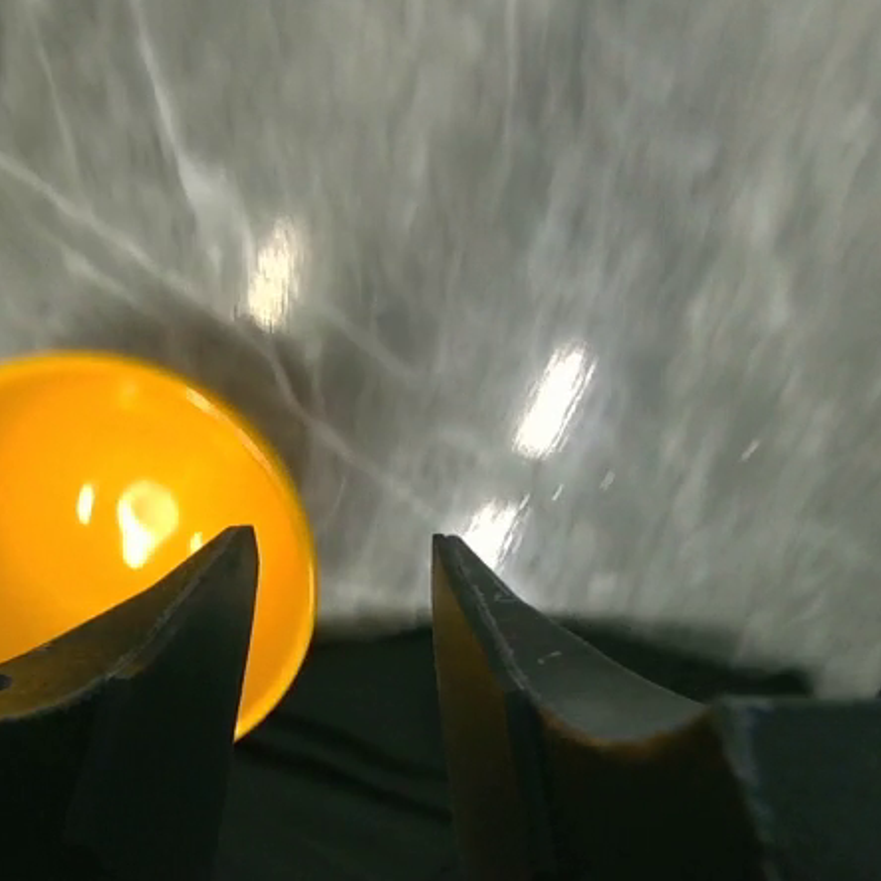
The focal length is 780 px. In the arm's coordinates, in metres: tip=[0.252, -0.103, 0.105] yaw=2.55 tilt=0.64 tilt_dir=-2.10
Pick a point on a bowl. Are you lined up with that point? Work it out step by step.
Bowl: at (52, 483)
Spot straight below the gripper: (371, 442)
Error right in the picture ≈ -0.088 m
Error up in the picture ≈ -0.007 m
Picture right, in the arm's axes = (cos(yaw), sin(yaw)) = (cos(2.55), sin(2.55)) = (-0.830, 0.558)
Picture up, in the arm's axes = (-sin(yaw), cos(yaw)) = (-0.558, -0.830)
Move = error right × picture right + error up × picture up = -0.088 × (-0.830, 0.558) + (-0.007) × (-0.558, -0.830) = (0.077, -0.043) m
Target = tip + move = (0.252, -0.103) + (0.077, -0.043) = (0.329, -0.146) m
Distance to move = √(0.077² + (-0.043)²) = 0.088 m
Lined up (within 0.02 m)? 0.088 ≥ 0.02, so no
